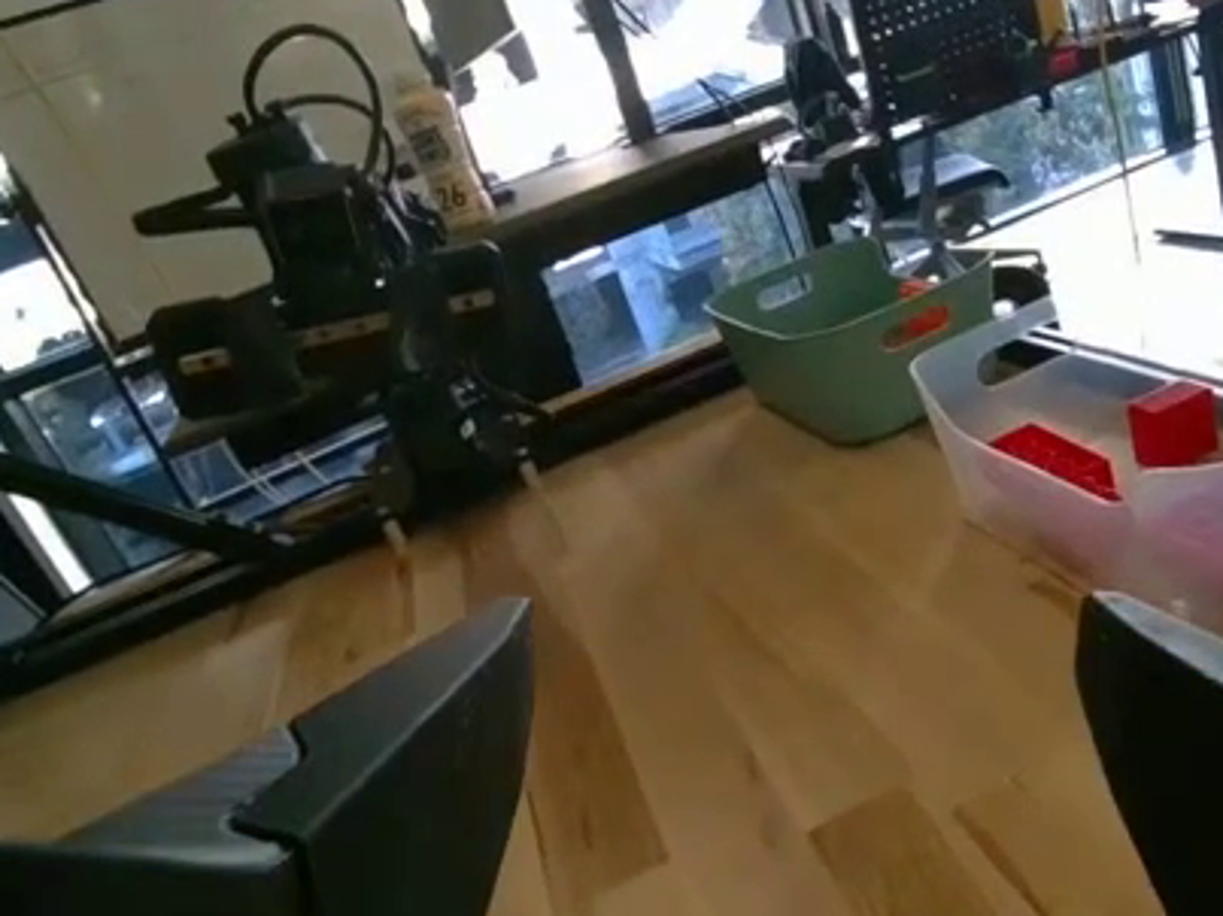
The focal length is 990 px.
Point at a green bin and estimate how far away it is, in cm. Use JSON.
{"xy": [842, 362], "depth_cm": 56.5}
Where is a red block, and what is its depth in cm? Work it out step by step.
Pixel: (1172, 417)
Opposite edges: (1131, 429), (1216, 421)
Apparent span = sqrt((1216 - 1131)^2 + (429 - 421)^2) = 85 px
Physical span ≈ 3.8 cm
Depth = focal length * physical span / apparent span = 990 * 3.8 / 85 = 44.3 cm
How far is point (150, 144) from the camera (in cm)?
273.3
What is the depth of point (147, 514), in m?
0.681
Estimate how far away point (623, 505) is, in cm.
63.0
